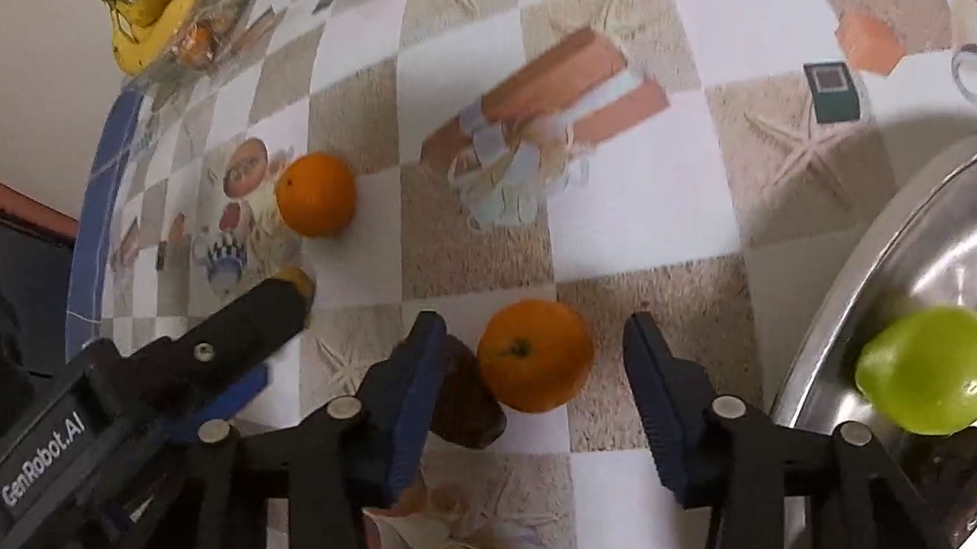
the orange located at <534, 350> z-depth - 0.126m.
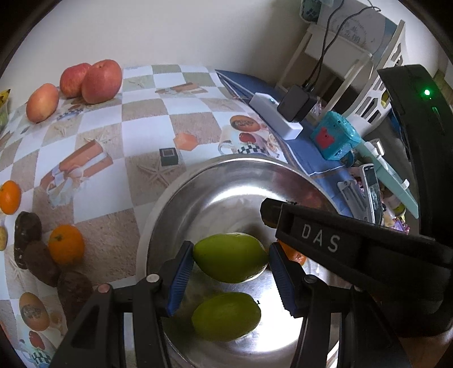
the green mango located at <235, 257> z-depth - 0.108m.
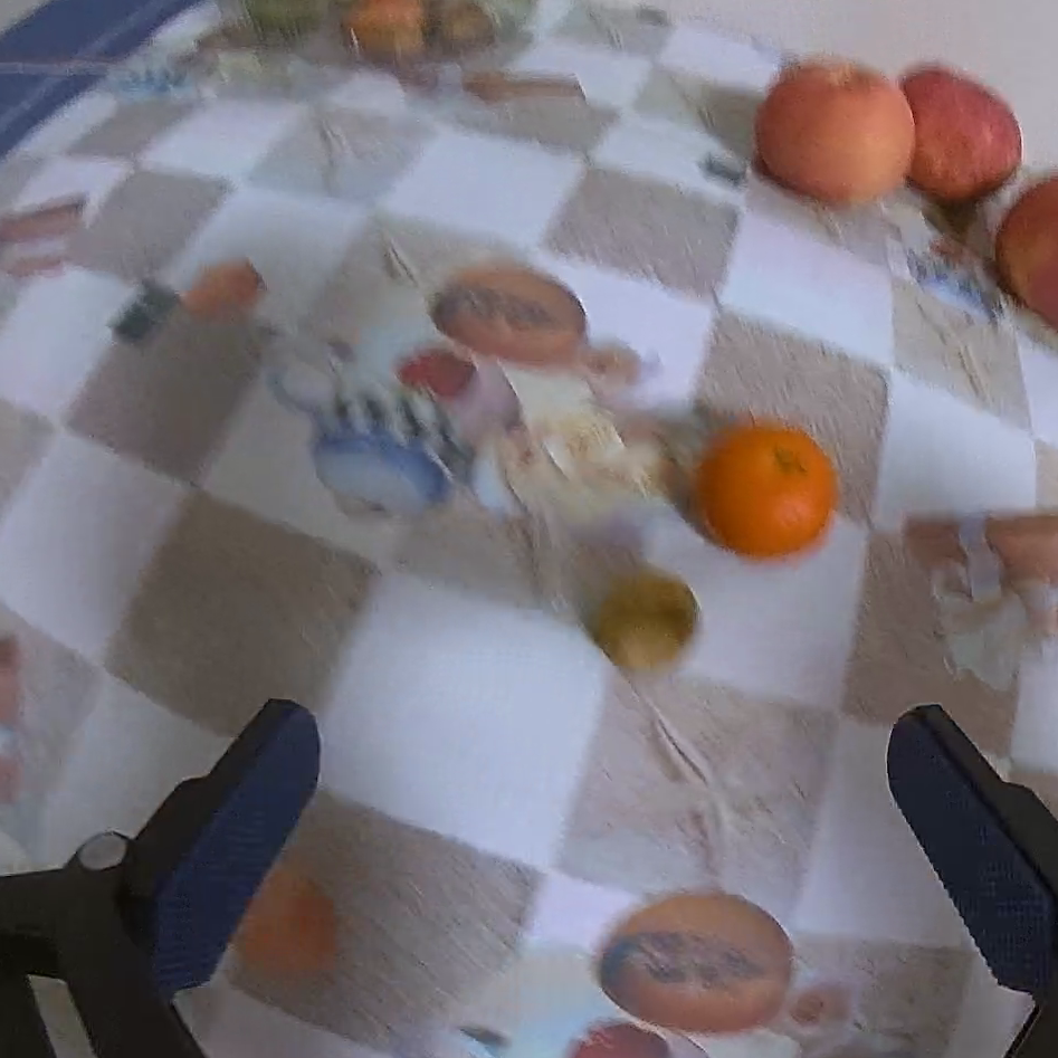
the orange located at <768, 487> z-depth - 0.172m.
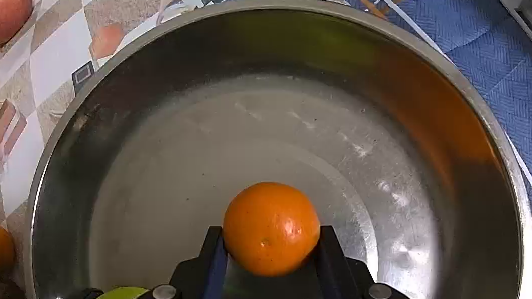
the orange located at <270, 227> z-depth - 0.103m.
